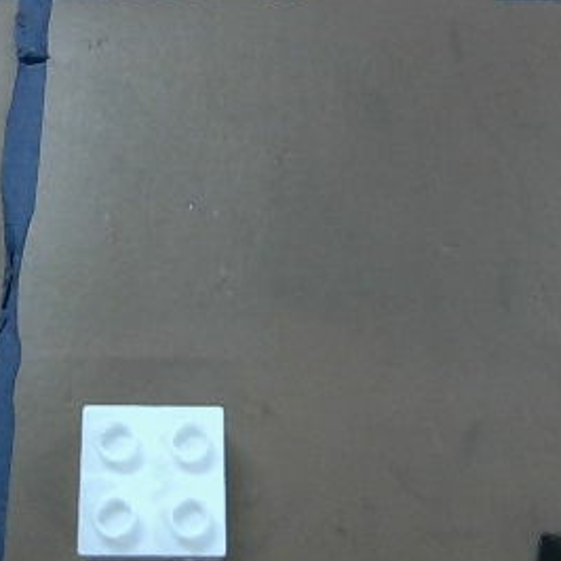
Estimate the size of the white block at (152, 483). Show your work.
True span ≈ 3.2 cm
Opposite edges: (152, 408), (152, 559)
Span in the image = 559 - 408 = 151 px
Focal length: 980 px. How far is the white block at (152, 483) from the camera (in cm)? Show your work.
Depth = focal length · true span / span in the image = 980 · 3.2 / 151 = 20.8 cm
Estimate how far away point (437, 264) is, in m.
0.251
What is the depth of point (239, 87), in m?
0.272
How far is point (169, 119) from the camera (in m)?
0.269
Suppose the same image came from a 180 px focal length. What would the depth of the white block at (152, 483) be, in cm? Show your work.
Depth = focal length · true span / span in the image = 180 · 3.2 / 151 = 3.8 cm
